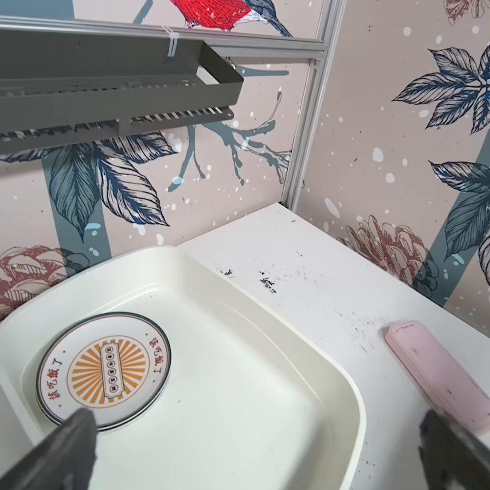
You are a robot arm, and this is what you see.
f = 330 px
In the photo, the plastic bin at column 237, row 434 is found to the left of the gripper.
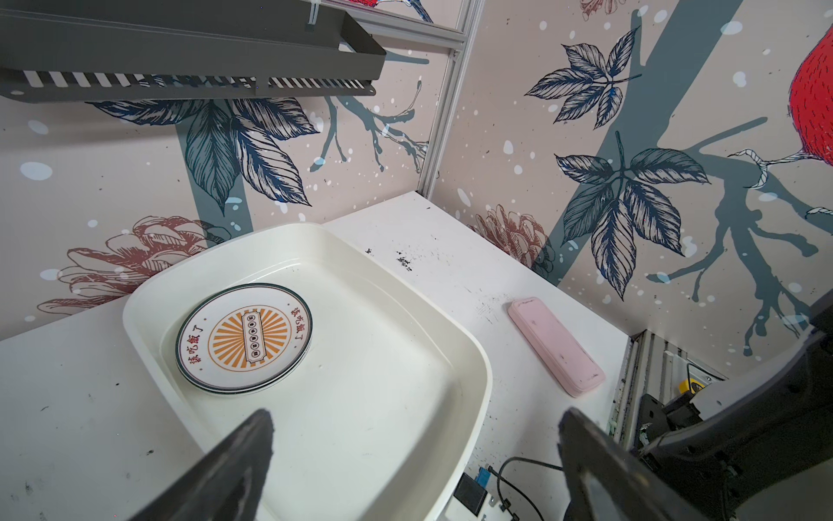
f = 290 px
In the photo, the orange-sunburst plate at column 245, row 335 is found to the left of the gripper.
